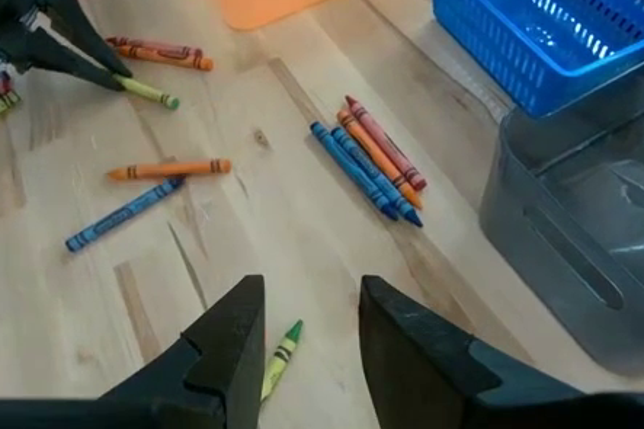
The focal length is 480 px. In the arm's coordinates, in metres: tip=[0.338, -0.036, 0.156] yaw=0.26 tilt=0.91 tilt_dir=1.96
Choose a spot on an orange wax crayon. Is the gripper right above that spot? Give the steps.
Orange wax crayon: pixel (138, 172)
Where the gripper would land: (351, 414)
Gap right in the picture: about -0.134 m
Gap up in the picture: about 0.161 m
Picture right, in the arm's axes = (cos(yaw), sin(yaw)) = (cos(0.26), sin(0.26)) = (0.966, 0.257)
Picture up, in the arm's axes = (-sin(yaw), cos(yaw)) = (-0.257, 0.966)
Move = gap right * picture right + gap up * picture up = -0.134 * (0.966, 0.257) + 0.161 * (-0.257, 0.966) = (-0.171, 0.121) m
New position = tip + move = (0.338, -0.036) + (-0.171, 0.121) = (0.167, 0.085) m
Length of the move = sqrt((-0.171)^2 + 0.121^2) = 0.209 m
Lined up (within 0.02 m)? 0.209 >= 0.02, so no
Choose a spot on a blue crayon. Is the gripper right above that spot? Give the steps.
Blue crayon: pixel (319, 131)
Where the gripper would land: (351, 414)
Gap right in the picture: about -0.006 m
Gap up in the picture: about 0.182 m
Picture right, in the arm's axes = (cos(yaw), sin(yaw)) = (cos(0.26), sin(0.26)) = (0.966, 0.257)
Picture up, in the arm's axes = (-sin(yaw), cos(yaw)) = (-0.257, 0.966)
Move = gap right * picture right + gap up * picture up = -0.006 * (0.966, 0.257) + 0.182 * (-0.257, 0.966) = (-0.053, 0.174) m
New position = tip + move = (0.338, -0.036) + (-0.053, 0.174) = (0.285, 0.138) m
Length of the move = sqrt((-0.053)^2 + 0.174^2) = 0.182 m
Lined up (within 0.02 m)? 0.182 >= 0.02, so no
